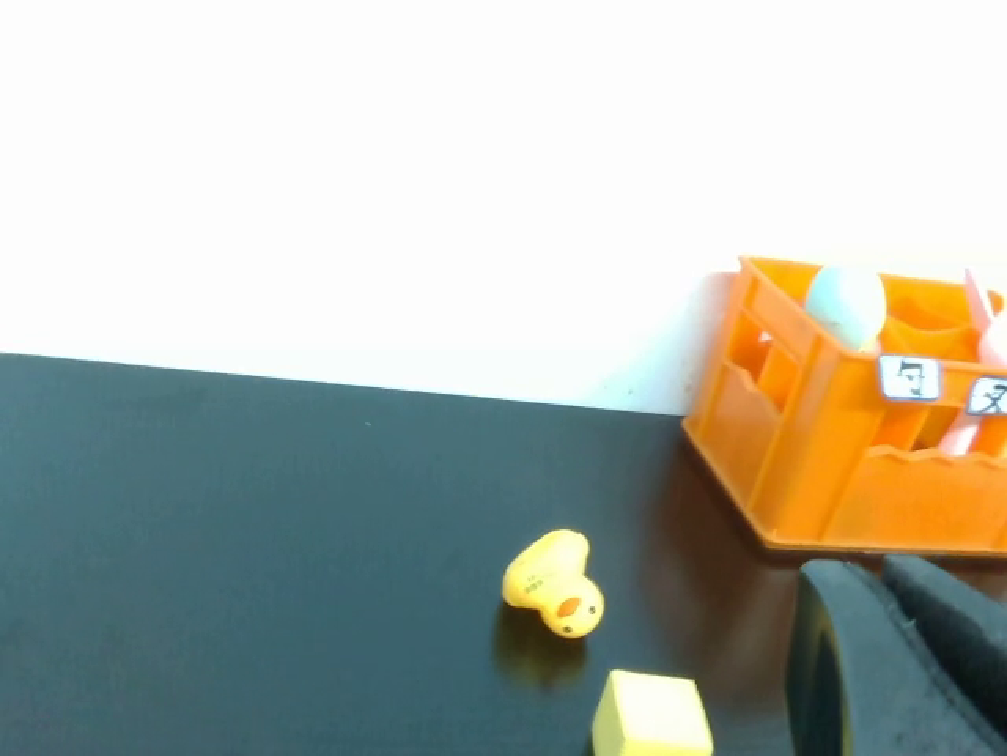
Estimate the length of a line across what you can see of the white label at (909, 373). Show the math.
Actual size ≈ 2.3 cm
Edge pixels: (909, 356), (909, 400)
Size in pixels = 400 - 356 = 44 px
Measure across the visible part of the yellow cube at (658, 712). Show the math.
Actual size ≈ 4.4 cm
Edge pixels: (597, 712), (704, 712)
Size in pixels = 704 - 597 = 107 px
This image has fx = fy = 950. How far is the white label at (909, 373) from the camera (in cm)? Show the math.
Depth = focal length × actual size / size in pixels = 950 × 2.3 / 44 = 49.7 cm
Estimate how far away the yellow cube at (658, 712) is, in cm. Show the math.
Depth = focal length × actual size / size in pixels = 950 × 4.4 / 107 = 39.1 cm
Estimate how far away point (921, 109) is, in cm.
62.3
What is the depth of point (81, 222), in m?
0.566
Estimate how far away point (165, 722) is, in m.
0.379
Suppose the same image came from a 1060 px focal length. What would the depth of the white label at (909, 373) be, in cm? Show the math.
Depth = focal length × actual size / size in pixels = 1060 × 2.3 / 44 = 55.4 cm
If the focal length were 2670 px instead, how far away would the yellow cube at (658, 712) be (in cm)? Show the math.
Depth = focal length × actual size / size in pixels = 2670 × 4.4 / 107 = 109.8 cm
